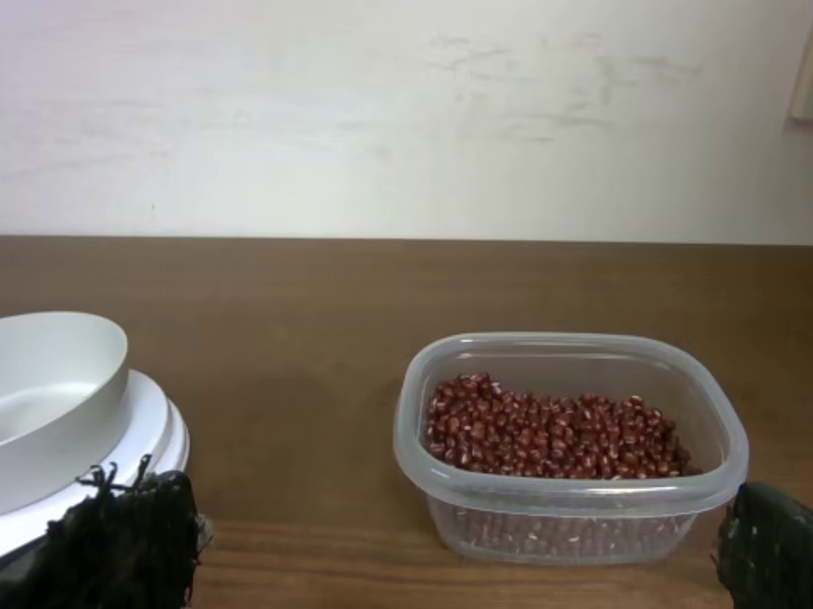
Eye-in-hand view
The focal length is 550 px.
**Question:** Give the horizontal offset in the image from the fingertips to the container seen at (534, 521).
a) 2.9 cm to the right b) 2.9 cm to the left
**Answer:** a) 2.9 cm to the right

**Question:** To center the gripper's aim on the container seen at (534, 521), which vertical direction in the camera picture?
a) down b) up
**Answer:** a) down

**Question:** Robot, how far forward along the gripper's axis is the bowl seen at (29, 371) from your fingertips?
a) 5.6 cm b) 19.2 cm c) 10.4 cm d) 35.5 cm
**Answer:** b) 19.2 cm

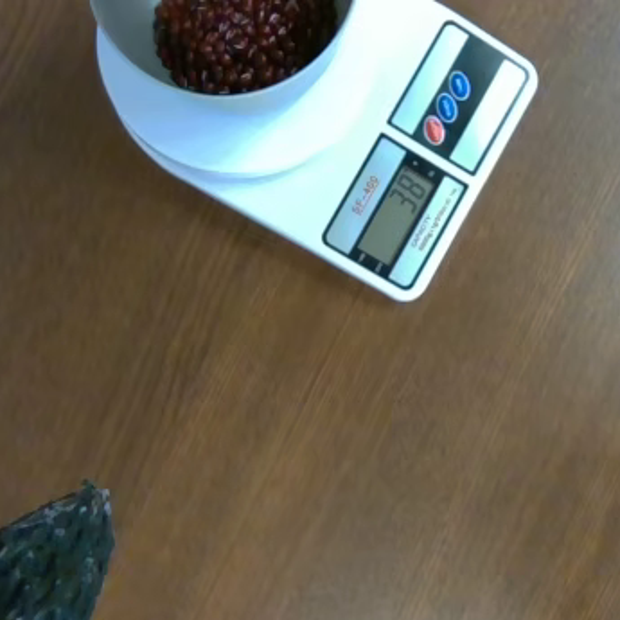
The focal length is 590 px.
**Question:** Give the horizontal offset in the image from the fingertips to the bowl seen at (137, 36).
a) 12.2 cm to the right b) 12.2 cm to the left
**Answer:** b) 12.2 cm to the left

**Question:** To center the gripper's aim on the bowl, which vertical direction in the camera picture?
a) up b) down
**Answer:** a) up

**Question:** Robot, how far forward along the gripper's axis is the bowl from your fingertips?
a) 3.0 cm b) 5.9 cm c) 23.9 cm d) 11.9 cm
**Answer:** c) 23.9 cm

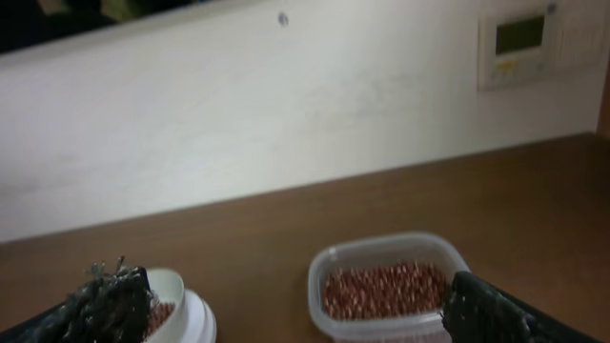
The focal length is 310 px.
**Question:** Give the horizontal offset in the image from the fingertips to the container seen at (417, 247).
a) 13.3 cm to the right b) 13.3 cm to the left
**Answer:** a) 13.3 cm to the right

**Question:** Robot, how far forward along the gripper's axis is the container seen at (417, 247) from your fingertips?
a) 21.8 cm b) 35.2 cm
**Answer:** a) 21.8 cm

